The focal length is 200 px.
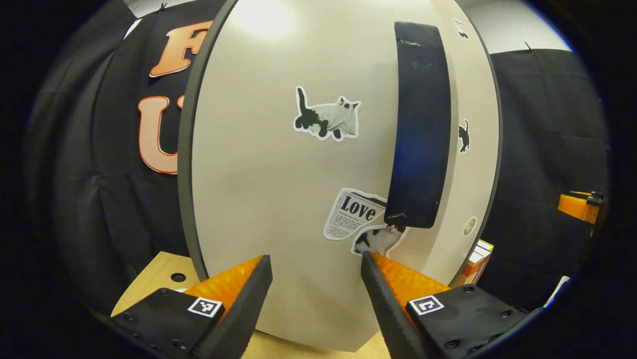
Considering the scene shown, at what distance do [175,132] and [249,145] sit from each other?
544mm

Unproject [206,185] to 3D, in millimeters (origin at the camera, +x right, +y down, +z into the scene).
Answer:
(-124, 9, 194)

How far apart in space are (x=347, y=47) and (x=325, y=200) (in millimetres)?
195

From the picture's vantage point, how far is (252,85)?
175mm

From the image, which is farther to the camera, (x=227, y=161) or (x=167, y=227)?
(x=167, y=227)

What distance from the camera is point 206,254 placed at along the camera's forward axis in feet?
0.70

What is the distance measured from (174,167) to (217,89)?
54.3cm

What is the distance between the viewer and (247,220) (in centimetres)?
20.4

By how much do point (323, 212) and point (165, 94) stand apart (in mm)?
709

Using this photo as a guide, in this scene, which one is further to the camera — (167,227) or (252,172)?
(167,227)

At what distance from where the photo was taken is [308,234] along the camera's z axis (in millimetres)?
209

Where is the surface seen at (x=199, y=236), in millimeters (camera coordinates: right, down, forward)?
(-150, 85, 207)

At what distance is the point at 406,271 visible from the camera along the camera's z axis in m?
0.11

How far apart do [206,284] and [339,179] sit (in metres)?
0.16

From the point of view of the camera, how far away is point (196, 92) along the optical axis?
169mm

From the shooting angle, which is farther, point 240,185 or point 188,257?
point 188,257

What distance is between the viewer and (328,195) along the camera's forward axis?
20.1cm

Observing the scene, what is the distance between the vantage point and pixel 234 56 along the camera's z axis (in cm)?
16.5

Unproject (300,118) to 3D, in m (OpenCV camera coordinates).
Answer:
(-0.018, -0.069, 0.185)

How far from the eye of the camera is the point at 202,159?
0.614 feet

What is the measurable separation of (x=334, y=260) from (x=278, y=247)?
6.9 centimetres
